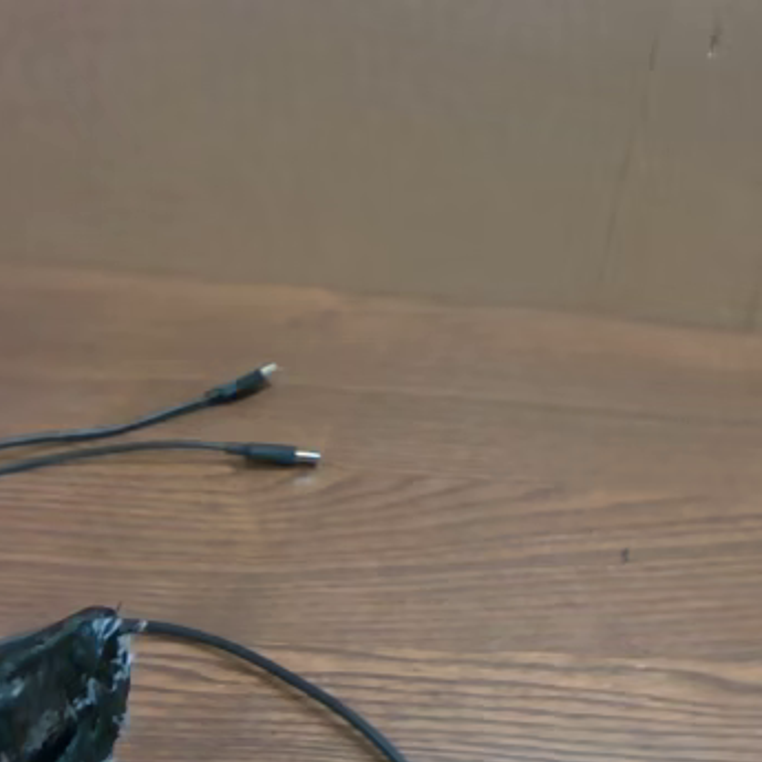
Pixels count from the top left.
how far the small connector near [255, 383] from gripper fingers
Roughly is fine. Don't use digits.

thirty-nine centimetres

